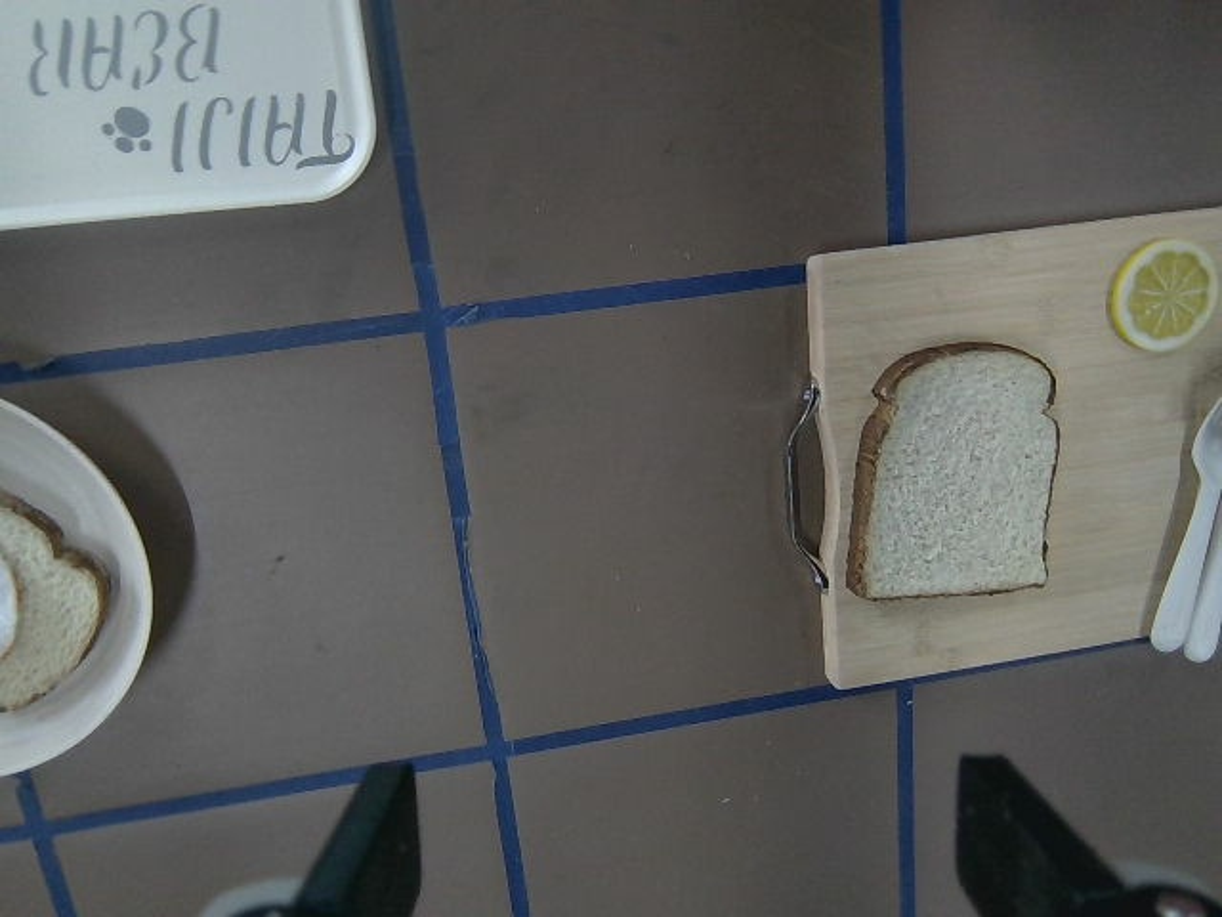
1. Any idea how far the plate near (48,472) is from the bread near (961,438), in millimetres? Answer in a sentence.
As the crow flies, the plate near (48,472) to the bread near (961,438) is 445 mm.
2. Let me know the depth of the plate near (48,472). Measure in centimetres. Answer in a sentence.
The range from the camera to the plate near (48,472) is 41.2 cm.
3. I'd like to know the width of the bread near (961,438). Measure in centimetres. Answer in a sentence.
For the bread near (961,438), the width is 10.5 cm.
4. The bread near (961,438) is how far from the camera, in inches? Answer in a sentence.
The bread near (961,438) appears at a camera distance of 17.8 in.
